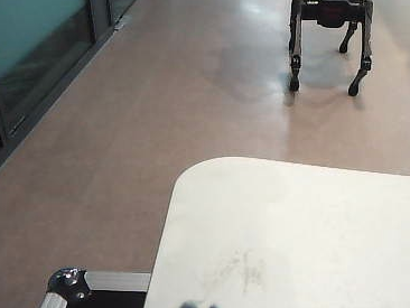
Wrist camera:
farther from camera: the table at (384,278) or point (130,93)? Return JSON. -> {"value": "point (130,93)"}
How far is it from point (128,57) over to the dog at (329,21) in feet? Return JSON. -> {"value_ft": 3.5}
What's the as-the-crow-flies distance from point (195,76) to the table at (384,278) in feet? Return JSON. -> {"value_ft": 7.0}
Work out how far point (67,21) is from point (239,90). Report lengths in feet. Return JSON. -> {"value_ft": 2.7}
